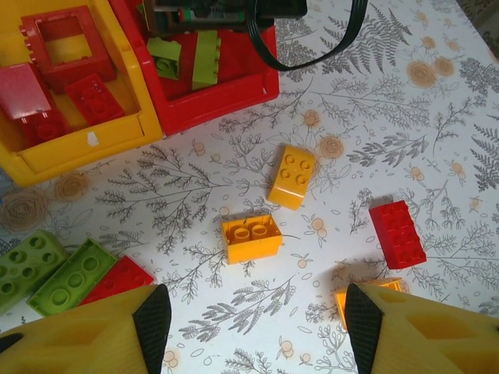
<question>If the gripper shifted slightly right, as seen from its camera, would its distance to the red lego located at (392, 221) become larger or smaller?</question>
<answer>smaller</answer>
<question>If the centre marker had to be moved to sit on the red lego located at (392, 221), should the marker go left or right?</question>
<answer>right</answer>
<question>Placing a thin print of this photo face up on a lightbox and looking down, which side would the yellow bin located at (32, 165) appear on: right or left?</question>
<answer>left</answer>
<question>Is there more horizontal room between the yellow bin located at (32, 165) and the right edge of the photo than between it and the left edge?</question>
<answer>yes</answer>
